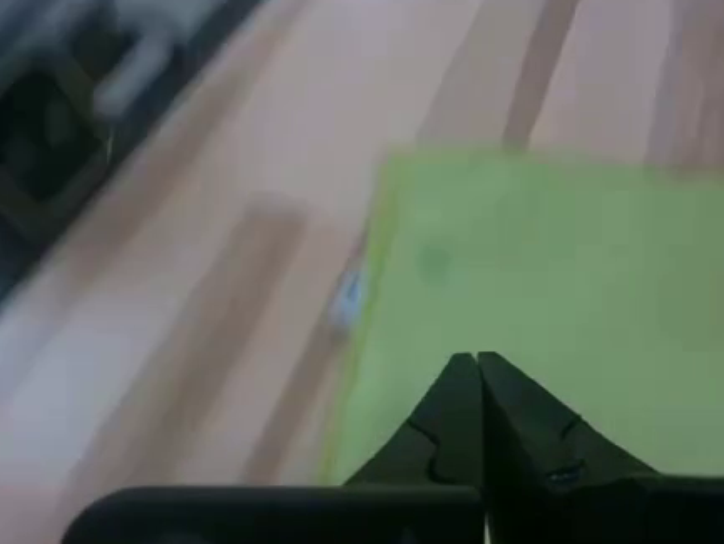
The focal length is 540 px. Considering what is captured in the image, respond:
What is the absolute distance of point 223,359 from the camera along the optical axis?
16.9cm

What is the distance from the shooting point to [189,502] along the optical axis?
36 millimetres

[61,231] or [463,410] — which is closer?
[463,410]

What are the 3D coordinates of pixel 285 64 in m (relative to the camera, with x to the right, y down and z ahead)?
(-0.032, -0.089, 0.241)

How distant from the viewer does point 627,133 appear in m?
0.203

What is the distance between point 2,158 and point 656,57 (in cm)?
24.4

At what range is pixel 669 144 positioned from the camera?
19.8 centimetres

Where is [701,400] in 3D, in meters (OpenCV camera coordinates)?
(0.097, 0.037, 0.146)

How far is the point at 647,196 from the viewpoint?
0.186 meters

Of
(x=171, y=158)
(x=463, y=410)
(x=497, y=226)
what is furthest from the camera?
(x=171, y=158)

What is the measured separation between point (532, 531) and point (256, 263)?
0.138m

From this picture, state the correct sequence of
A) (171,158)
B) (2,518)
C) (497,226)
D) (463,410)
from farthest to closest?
(171,158), (497,226), (2,518), (463,410)

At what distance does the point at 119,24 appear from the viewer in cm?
20.9

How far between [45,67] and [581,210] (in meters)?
0.176

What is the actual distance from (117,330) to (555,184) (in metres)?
0.156

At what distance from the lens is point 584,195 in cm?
18.9

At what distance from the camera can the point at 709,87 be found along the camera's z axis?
0.211 m

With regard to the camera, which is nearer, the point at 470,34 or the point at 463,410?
the point at 463,410

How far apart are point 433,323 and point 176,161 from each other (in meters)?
0.119

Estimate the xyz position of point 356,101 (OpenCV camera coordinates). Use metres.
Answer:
(-0.001, -0.069, 0.225)

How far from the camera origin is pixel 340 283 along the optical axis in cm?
17.9

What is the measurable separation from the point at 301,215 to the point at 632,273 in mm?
114

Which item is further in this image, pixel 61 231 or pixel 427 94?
pixel 427 94
